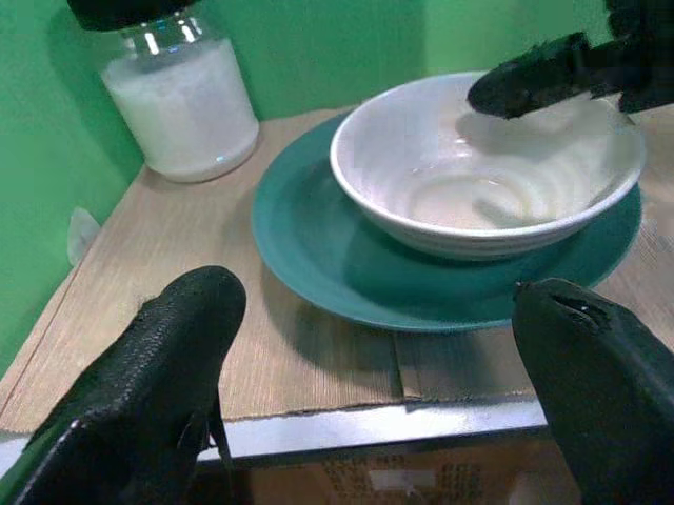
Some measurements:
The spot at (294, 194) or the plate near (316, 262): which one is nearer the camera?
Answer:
The plate near (316, 262).
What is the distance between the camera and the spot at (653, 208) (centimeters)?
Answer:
25.1 cm.
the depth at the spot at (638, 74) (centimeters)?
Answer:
17.4 cm.
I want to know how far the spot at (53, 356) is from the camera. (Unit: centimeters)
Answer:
25.2 cm.
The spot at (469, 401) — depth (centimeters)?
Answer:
19.1 cm.
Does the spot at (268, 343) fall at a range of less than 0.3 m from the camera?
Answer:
Yes.
